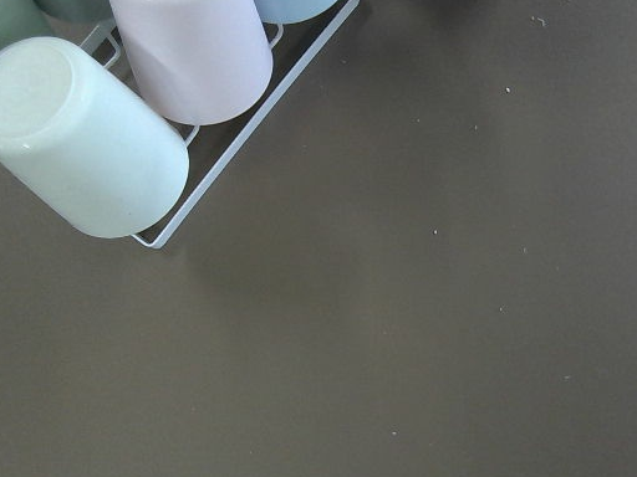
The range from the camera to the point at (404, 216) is 38.9 centimeters.
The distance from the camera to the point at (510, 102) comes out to 39.4 centimeters.
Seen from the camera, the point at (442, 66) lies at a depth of 40.2 centimeters.
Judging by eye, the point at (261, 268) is 39.3 centimeters from the camera.
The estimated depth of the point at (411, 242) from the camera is 38.7 centimeters.
